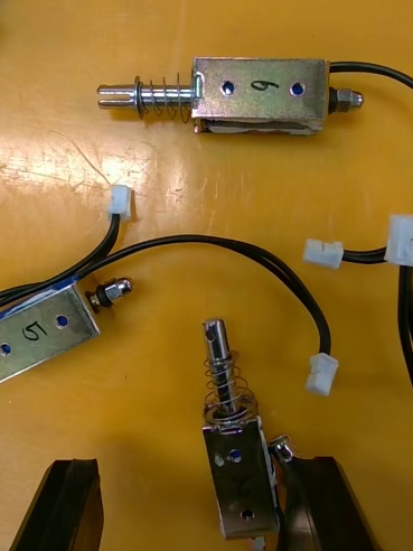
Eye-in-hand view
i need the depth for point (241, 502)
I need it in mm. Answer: 105 millimeters
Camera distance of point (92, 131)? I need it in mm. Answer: 110 millimeters
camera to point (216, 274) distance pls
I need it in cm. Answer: 11 centimeters
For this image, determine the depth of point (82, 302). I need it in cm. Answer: 10 centimeters
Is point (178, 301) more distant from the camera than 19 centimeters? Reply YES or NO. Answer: NO
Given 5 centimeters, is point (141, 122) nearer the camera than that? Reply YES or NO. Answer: NO
